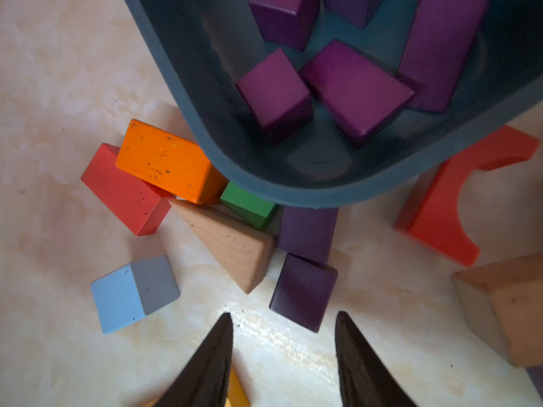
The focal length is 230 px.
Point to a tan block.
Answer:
(535, 303)

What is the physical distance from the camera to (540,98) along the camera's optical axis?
6.0cm

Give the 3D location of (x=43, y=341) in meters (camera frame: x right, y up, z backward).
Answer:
(-0.171, -0.097, -0.182)

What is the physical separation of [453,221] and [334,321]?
0.079m

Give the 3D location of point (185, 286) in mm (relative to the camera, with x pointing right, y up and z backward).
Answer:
(-57, -51, -156)

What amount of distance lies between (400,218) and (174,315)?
152 mm

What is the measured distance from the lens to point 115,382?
0.166 meters

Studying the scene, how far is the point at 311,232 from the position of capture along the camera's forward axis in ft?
0.407

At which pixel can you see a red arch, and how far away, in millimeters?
(448, 197), 96 millimeters

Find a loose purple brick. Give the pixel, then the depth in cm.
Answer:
(303, 292), 12.3 cm

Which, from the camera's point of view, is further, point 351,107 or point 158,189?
point 158,189

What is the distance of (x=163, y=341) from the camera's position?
158 mm

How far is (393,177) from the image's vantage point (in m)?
0.068

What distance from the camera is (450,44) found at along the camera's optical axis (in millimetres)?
109

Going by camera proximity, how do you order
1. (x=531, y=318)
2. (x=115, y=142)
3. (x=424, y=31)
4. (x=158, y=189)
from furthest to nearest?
(x=115, y=142) → (x=158, y=189) → (x=424, y=31) → (x=531, y=318)

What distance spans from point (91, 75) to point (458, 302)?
0.943 ft

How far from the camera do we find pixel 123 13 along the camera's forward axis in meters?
0.179

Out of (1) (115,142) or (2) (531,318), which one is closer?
(2) (531,318)

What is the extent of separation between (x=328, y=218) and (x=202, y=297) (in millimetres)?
96

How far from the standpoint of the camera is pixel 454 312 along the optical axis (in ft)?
0.385
